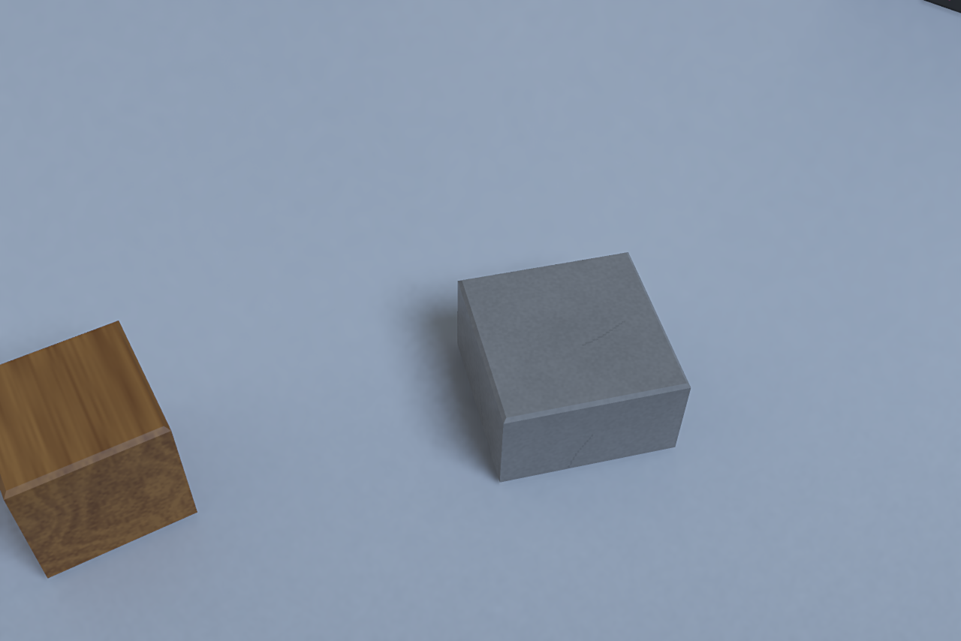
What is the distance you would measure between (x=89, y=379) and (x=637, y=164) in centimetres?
13.4

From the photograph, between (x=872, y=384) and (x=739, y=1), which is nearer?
(x=872, y=384)

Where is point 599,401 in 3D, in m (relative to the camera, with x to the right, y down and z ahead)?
(0.020, 0.014, 0.193)

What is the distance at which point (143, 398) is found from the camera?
0.183 metres

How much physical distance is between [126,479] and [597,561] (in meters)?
0.079

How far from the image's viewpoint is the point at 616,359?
19.9 cm

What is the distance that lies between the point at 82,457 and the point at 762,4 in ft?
0.710

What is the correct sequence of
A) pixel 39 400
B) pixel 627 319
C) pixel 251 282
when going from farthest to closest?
pixel 251 282 > pixel 627 319 > pixel 39 400

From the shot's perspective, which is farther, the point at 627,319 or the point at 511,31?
the point at 511,31

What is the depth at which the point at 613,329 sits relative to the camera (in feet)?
0.667

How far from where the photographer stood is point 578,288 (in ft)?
0.687

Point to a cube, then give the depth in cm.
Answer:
(86, 450), 17.6 cm

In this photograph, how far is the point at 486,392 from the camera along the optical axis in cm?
20.1

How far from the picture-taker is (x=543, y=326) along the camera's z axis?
0.203 m

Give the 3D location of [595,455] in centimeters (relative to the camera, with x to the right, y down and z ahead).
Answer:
(2.1, 2.4, 20.5)

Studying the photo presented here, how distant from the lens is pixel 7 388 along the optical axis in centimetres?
18.3

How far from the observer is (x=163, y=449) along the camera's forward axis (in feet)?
0.596
